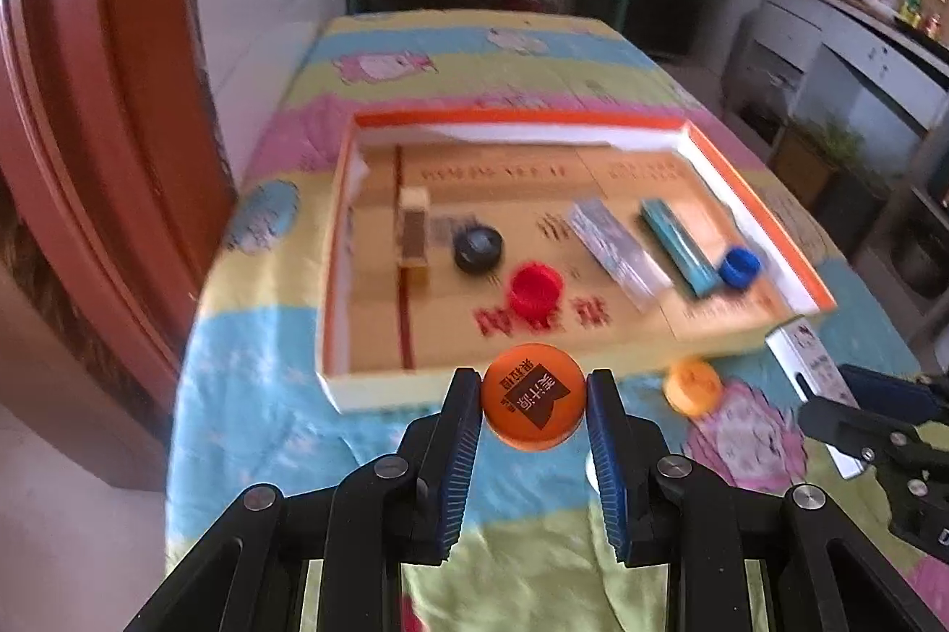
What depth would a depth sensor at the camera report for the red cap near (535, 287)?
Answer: 25.3 cm
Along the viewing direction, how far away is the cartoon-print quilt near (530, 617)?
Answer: 13.8 cm
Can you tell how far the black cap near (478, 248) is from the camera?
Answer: 25.5 cm
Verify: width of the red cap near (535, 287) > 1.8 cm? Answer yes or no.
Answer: yes
